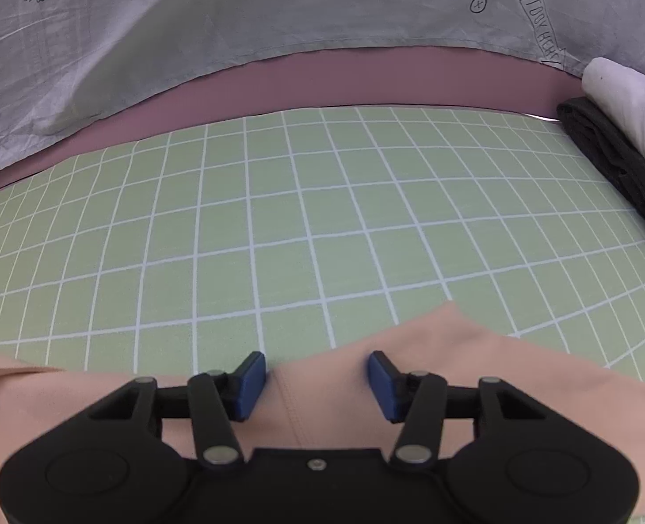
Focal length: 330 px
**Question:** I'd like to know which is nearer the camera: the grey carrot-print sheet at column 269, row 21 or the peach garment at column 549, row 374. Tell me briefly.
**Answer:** It looks like the peach garment is nearer.

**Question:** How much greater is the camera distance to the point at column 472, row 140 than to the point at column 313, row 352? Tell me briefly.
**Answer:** Just about 0.132 meters.

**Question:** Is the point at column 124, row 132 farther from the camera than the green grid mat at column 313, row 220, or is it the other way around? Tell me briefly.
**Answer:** Probably the point at column 124, row 132.

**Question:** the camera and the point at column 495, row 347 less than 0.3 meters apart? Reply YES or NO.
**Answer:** YES

